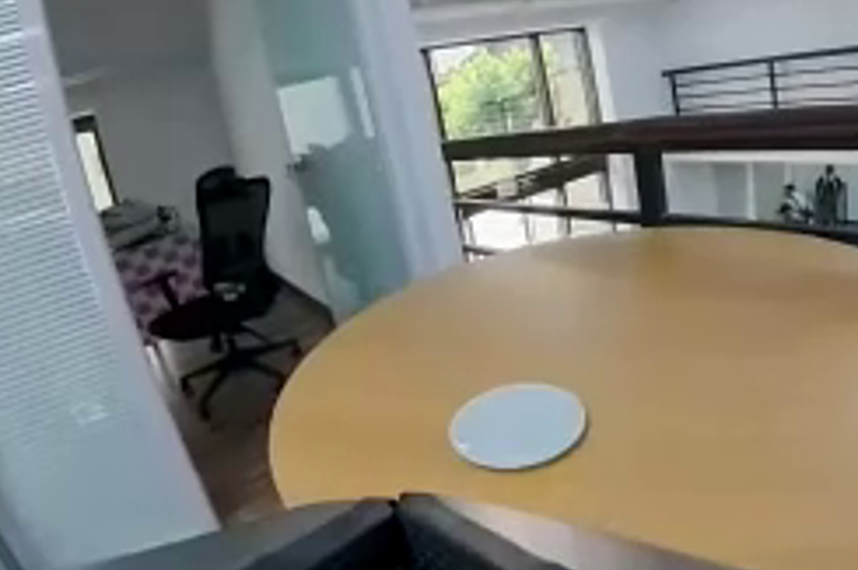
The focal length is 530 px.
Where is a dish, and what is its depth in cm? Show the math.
Location: (513, 424)
Opposite edges: (450, 426), (586, 426)
Apparent span = 586 - 450 = 136 px
Actual span ≈ 15.5 cm
Distance = focal length · actual span / apparent span = 530 · 15.5 / 136 = 60.4 cm
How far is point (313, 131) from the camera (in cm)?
213.2
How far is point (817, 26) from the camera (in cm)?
497.8
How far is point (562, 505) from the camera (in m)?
0.442
